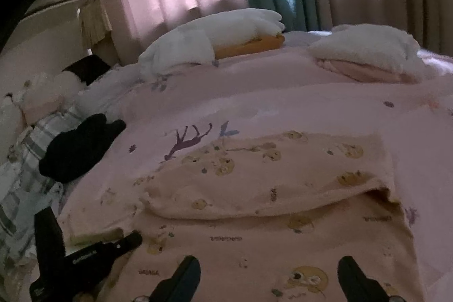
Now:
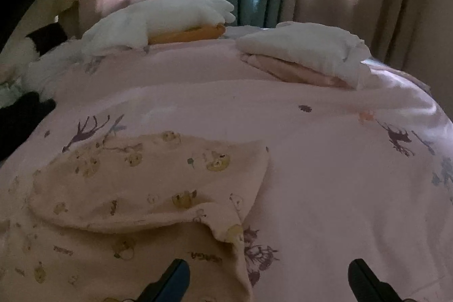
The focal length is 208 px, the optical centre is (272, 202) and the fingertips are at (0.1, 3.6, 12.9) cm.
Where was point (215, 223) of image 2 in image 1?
[390, 189]
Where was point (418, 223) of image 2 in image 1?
out of view
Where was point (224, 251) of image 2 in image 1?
[392, 210]
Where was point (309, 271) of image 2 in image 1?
[437, 221]
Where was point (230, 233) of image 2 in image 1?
[396, 196]
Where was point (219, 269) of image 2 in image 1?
[389, 225]
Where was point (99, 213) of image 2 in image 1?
[260, 201]
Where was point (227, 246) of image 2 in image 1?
[395, 205]
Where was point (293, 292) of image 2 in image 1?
[433, 236]
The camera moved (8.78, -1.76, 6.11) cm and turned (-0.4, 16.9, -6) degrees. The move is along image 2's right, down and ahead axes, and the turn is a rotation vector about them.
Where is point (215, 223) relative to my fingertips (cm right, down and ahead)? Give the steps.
Same point in image 1: (390, 189)
Lens distortion: too large to triangulate
Depth ≈ 14.0 cm
Right of the camera = (x - centre x) · depth / focal length = (215 - 272) · 14.0 / 208 = -3.8 cm
Down from the camera = (y - centre y) · depth / focal length = (223 - 202) · 14.0 / 208 = 1.4 cm
From the fingertips = (right, down, depth) - fingertips = (-3.8, 1.4, 14.0) - (0.1, 3.6, 12.9) = (-3.9, -2.2, 1.1) cm
Would the fingertips close on that exact spot? no
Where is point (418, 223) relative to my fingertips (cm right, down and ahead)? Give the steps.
Same point in image 1: out of view, so can't triangulate
Depth ≈ 19.2 cm
Right of the camera ≈ 16.5 cm
Down from the camera ≈ 2.4 cm
From the fingertips = (right, down, depth) - fingertips = (16.5, 2.4, 19.2) - (0.1, 3.6, 12.9) = (16.4, -1.2, 6.3) cm
Would the fingertips close on that exact spot? no
